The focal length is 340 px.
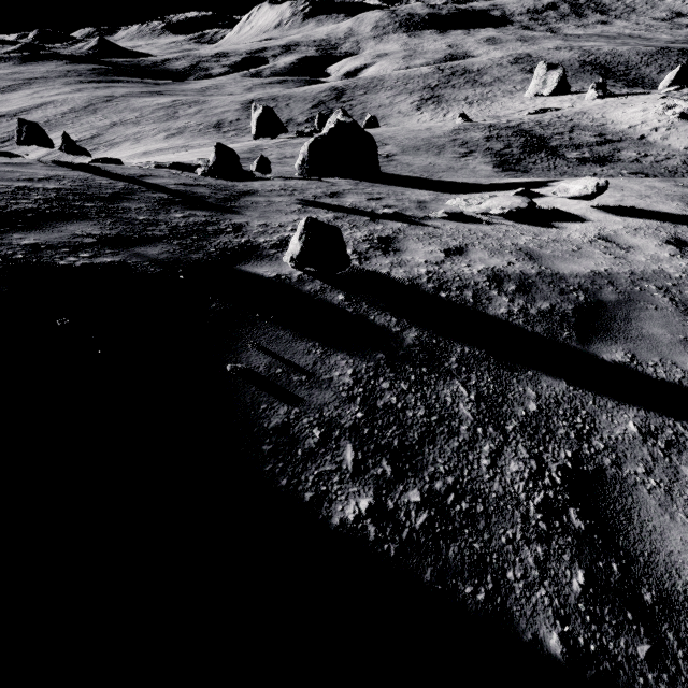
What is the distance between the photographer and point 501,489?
213cm

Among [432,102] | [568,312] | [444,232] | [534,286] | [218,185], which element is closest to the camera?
[568,312]

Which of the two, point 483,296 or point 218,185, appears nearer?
point 483,296

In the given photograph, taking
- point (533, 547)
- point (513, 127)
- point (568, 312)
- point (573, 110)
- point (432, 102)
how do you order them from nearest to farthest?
1. point (533, 547)
2. point (568, 312)
3. point (513, 127)
4. point (573, 110)
5. point (432, 102)

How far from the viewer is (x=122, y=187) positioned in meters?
5.89

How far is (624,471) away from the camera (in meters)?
2.30

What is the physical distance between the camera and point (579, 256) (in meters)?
5.23

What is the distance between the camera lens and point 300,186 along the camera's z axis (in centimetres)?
908

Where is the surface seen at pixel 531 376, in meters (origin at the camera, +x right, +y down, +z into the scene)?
(1.60, 0.28, 2.93)

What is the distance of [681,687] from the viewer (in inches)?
58.6

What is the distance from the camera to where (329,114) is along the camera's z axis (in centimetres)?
6038

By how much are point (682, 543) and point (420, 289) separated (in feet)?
8.99

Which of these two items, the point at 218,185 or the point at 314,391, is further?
the point at 218,185

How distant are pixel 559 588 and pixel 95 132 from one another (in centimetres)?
8343

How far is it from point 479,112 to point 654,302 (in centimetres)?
6149

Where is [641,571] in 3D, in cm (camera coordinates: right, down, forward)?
(159, 121, 183)

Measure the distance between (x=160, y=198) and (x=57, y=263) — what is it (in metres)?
3.28

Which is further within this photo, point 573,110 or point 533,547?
point 573,110

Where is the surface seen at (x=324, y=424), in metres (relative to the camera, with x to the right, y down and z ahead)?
(-0.14, 0.54, 2.34)

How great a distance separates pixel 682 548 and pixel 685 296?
3.85 m

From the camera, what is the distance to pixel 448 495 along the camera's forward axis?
2064mm

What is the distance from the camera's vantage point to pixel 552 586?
1.75 m

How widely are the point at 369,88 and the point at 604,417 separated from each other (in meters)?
88.9
